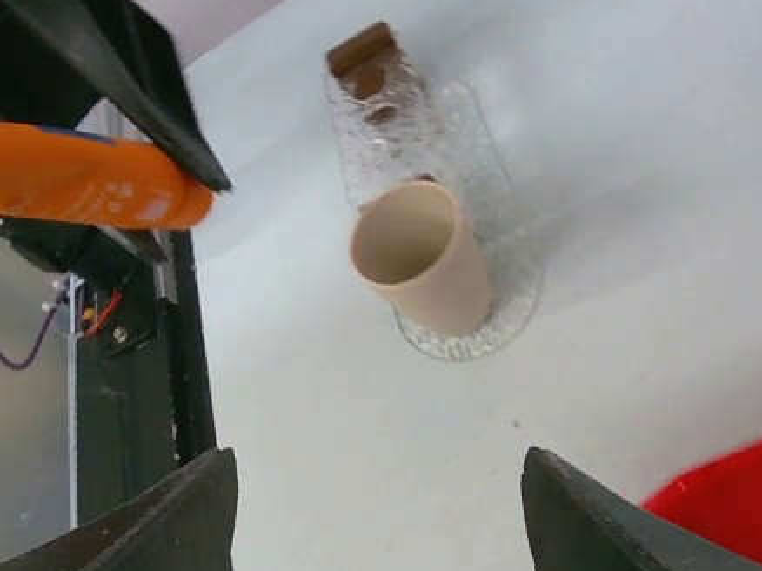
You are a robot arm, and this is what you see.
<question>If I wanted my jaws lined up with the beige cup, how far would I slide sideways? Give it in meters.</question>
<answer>0.025 m right, approximately.</answer>
